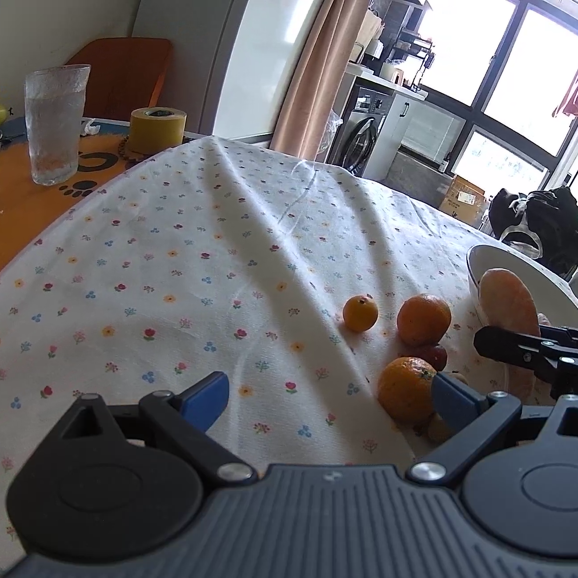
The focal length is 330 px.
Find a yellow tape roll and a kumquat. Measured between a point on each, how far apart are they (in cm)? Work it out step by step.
Yellow tape roll: pixel (158, 130), depth ≈ 34.0 cm
Kumquat: pixel (360, 312), depth ≈ 22.7 cm
Difference across the image ≈ 32.8 cm
Depth difference = 34.0 − 22.7 = 11.3 cm
Distance = √(difference across the image² + depth difference²) = √(32.8² + 11.3²) = 34.7 cm
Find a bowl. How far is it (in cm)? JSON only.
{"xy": [527, 271], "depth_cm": 37.2}
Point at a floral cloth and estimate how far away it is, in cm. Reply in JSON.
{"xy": [180, 267], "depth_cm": 21.9}
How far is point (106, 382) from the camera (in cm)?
14.0
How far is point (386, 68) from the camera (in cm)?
158.8
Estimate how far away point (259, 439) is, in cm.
15.3
